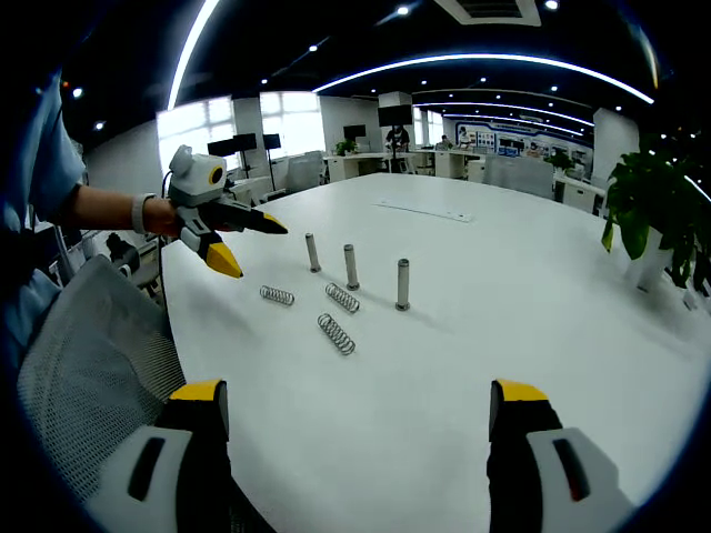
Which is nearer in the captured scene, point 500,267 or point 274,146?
point 500,267

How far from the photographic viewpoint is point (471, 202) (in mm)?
635

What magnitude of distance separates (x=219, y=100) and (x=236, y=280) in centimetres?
514.8

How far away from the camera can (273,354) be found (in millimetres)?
217

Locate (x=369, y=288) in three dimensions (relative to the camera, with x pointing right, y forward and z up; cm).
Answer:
(1.2, 30.6, -1.8)

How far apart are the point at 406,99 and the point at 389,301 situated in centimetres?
619.0

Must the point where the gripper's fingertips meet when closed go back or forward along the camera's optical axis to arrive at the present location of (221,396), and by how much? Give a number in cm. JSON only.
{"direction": "back", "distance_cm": 4.2}

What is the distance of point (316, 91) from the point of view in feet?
14.008

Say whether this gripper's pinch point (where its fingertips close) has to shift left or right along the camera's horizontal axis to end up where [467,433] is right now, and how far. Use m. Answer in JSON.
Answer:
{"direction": "right", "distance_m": 0.075}

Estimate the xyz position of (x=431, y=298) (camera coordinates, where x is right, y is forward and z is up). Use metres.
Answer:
(0.087, 0.276, -0.029)

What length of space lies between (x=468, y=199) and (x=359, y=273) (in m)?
0.540

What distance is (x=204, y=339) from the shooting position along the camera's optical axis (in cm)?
23.6

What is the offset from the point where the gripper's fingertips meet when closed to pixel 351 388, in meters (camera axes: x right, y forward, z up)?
(-0.011, 0.056, -0.034)

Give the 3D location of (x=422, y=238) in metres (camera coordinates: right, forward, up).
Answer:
(0.118, 0.430, 0.069)

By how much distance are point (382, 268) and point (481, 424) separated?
0.254 metres

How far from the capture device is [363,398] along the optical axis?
0.564ft

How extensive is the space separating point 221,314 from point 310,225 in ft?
1.070

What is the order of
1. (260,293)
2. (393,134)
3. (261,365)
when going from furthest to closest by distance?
(393,134) > (260,293) > (261,365)

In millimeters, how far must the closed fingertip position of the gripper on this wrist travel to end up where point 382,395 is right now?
62

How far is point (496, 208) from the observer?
58.7 centimetres

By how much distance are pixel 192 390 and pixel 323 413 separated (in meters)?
0.112

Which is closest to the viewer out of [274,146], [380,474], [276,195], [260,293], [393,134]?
[380,474]

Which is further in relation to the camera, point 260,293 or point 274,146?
point 274,146

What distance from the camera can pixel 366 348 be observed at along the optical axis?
0.720 feet

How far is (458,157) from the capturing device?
4.473 meters

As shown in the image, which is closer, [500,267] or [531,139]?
[500,267]

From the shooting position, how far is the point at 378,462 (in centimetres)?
12.3
